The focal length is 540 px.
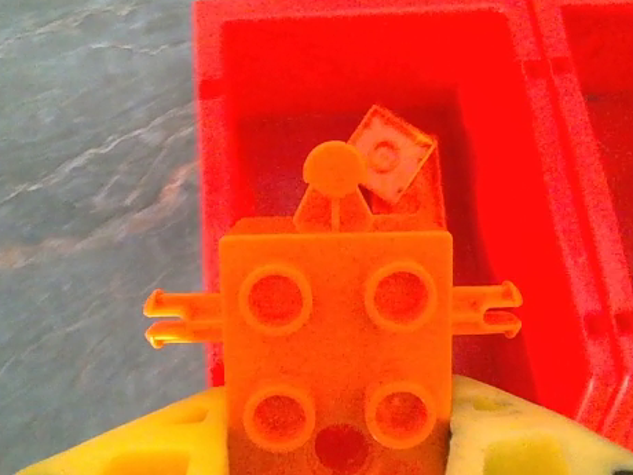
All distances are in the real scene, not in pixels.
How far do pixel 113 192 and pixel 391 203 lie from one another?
0.408 ft

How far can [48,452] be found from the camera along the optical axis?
0.725 feet

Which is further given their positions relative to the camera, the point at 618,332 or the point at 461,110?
the point at 461,110

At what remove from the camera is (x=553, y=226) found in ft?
0.562

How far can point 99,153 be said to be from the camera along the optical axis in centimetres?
24.9

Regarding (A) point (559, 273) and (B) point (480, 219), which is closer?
(A) point (559, 273)

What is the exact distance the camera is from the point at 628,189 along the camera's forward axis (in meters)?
0.257

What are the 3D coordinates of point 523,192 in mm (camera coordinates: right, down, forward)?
(73, -16, 187)

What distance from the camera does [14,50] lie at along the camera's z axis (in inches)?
10.17

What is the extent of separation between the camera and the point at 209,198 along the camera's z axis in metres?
0.166

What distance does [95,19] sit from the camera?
26.4 cm

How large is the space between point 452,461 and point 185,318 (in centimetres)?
4.3

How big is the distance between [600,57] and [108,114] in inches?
8.84

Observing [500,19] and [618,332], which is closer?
[618,332]

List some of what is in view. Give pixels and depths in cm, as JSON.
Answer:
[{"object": "studded orange lego", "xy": [335, 321], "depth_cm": 7.3}]

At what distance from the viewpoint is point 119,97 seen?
256 mm

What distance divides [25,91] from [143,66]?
55mm

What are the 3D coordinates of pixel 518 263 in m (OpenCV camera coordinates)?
(0.074, 0.009, 0.195)
